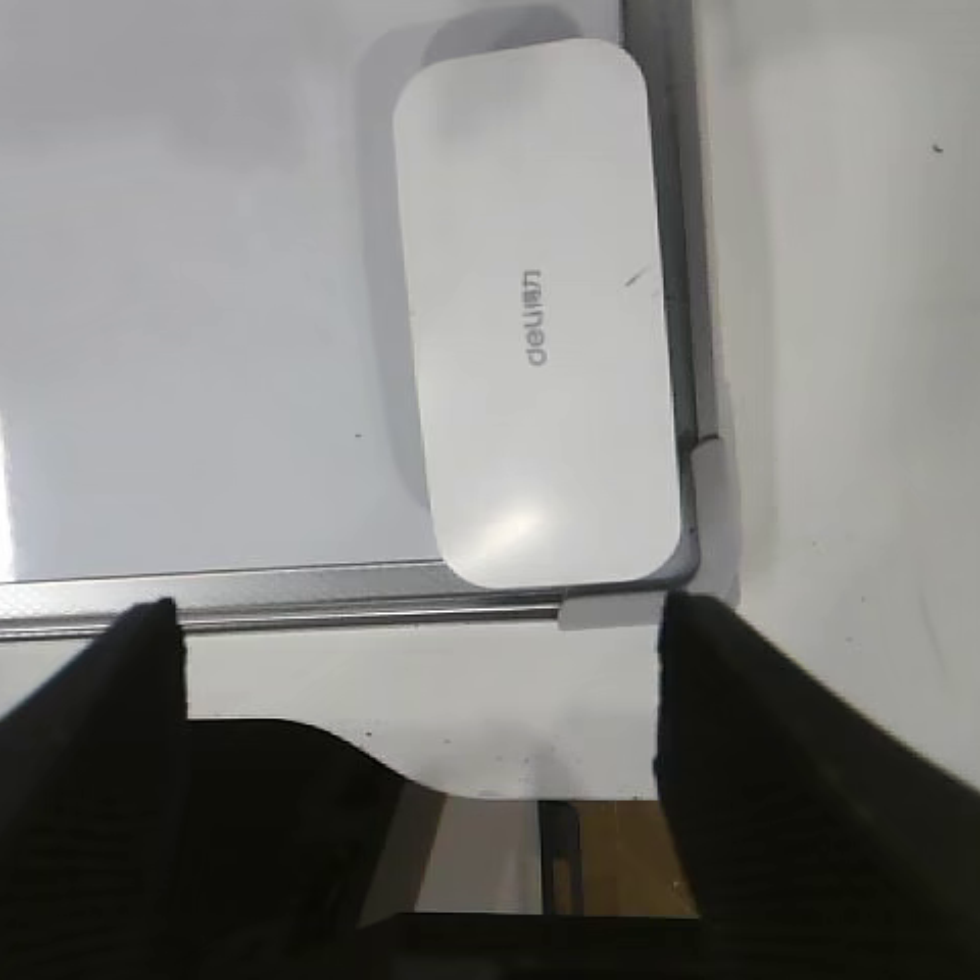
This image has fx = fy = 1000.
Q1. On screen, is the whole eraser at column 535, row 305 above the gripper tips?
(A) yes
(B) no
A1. A

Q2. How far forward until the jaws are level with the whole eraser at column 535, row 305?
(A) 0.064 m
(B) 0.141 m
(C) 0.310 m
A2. B

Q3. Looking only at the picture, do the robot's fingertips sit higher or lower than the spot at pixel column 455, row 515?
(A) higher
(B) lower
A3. B

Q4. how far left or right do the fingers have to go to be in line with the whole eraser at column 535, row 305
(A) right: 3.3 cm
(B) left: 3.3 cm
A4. A

